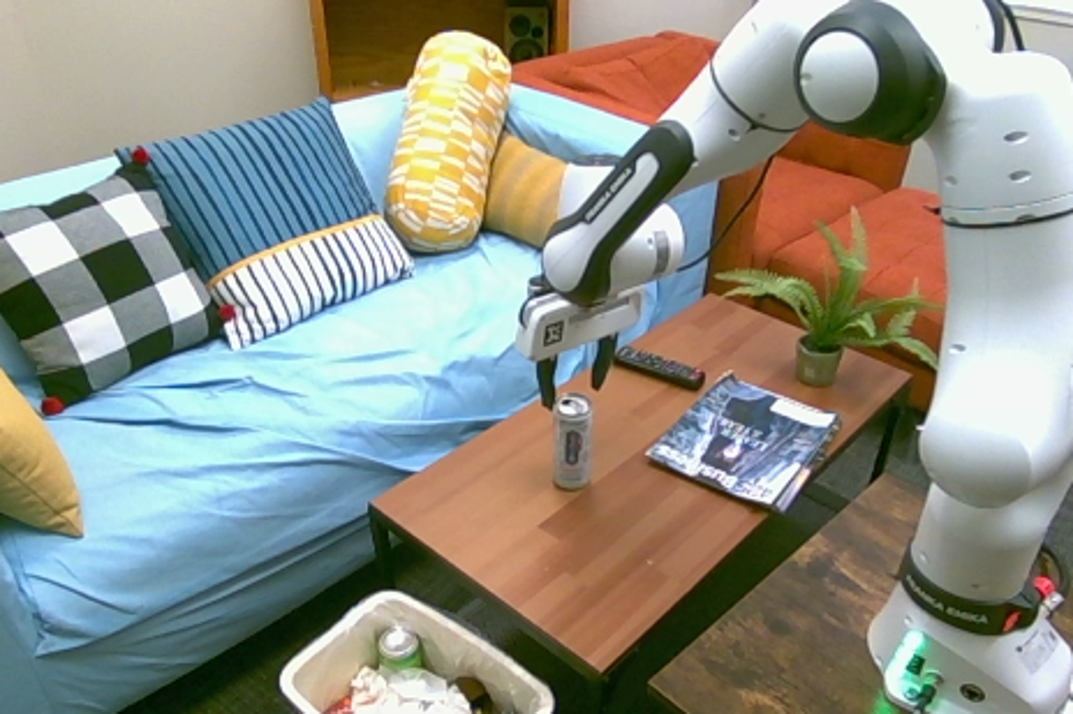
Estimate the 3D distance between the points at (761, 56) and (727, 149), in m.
0.093
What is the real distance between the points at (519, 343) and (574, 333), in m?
0.077
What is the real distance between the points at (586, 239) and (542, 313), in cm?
18.3
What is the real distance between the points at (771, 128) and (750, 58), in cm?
6.9
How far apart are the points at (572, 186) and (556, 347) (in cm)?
21.4
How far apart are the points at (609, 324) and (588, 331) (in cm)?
3.7
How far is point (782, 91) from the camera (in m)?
0.823
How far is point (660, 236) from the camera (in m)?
1.047
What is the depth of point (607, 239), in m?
0.965
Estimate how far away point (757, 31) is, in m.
0.813
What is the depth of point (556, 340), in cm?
118.9
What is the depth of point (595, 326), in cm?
122.7
